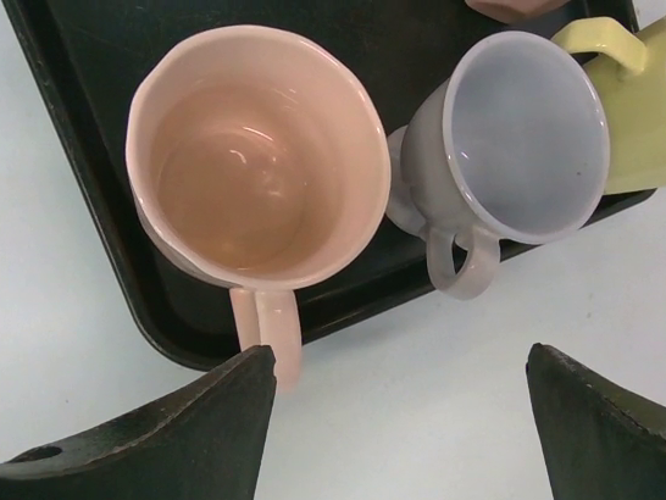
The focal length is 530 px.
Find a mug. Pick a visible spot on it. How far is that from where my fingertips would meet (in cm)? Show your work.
Where the fingertips would meet: pixel (401, 355), depth ≈ 14.9 cm
Mug: pixel (260, 171), depth ≈ 25.7 cm
Forward = object depth − fingertip depth = 25.7 − 14.9 = 10.8 cm
Right of the fingertips ≈ -6.9 cm
Down from the fingertips ≈ -7.8 cm
Straight-line distance = √(forward² + right² + down²) = √(10.8² + (-6.9)² + (-7.8)²) = 15.0 cm
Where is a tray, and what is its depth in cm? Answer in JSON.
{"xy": [95, 43], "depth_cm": 22.7}
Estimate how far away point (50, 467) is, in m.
0.063
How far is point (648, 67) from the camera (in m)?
0.233
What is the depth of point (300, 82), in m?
0.193
